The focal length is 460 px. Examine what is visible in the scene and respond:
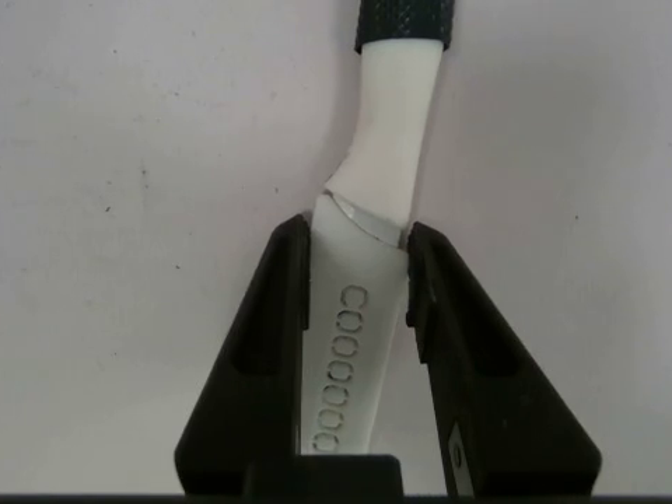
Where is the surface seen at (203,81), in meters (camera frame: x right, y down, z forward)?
(-0.030, -0.038, 0.101)

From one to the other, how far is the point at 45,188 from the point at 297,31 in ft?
0.227

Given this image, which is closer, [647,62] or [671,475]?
[647,62]

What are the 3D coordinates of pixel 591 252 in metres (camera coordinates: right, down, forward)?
(0.066, 0.000, 0.118)

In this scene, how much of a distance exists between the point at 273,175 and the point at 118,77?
40 mm

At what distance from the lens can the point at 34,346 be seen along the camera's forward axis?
11.6 centimetres

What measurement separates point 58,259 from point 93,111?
0.122 ft

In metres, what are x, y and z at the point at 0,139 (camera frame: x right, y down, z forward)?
(-0.078, -0.026, 0.103)

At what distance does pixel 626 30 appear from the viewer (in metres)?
0.105

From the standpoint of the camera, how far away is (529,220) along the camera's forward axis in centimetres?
11.4

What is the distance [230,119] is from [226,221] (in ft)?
0.078

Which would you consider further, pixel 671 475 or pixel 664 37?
pixel 671 475

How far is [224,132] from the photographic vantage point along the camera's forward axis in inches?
4.08

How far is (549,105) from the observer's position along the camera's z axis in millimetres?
107

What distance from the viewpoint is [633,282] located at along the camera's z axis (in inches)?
4.76

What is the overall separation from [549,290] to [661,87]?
2.17 inches

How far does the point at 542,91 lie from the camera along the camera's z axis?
0.106 meters

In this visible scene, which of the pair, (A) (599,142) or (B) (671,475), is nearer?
(A) (599,142)

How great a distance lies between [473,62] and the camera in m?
0.105

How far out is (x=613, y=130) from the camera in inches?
4.34
